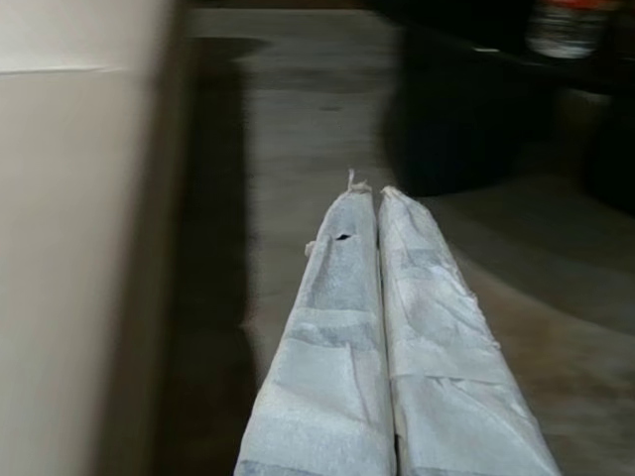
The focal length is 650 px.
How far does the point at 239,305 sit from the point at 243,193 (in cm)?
28.9

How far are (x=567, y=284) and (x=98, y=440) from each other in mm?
918

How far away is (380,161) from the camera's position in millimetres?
1364

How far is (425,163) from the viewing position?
121.2cm

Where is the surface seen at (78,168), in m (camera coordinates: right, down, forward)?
(-0.211, -0.061, 0.565)

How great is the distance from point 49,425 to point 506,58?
0.64 m

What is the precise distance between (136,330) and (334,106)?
106.7cm

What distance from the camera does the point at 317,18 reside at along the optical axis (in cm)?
187.3

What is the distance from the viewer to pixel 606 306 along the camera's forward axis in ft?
3.53

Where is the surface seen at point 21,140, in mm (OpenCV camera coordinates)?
(-273, -89, 591)

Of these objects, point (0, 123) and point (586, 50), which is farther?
point (586, 50)

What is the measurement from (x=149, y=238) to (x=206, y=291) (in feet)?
1.48

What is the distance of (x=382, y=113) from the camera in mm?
1503

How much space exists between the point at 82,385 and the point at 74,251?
0.12 meters

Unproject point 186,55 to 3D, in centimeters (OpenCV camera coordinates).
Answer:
(-21.9, -30.2, 106.9)

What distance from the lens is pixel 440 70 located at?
1.06 meters

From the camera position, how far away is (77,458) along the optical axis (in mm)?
370

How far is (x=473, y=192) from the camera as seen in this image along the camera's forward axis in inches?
51.04

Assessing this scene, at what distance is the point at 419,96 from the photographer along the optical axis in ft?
3.63

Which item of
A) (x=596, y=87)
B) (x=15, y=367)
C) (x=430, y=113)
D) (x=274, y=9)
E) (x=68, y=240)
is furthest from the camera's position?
(x=274, y=9)

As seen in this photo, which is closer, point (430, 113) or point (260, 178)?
point (430, 113)

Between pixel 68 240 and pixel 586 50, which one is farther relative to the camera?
pixel 586 50

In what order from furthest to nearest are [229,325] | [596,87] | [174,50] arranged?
[229,325] > [174,50] > [596,87]
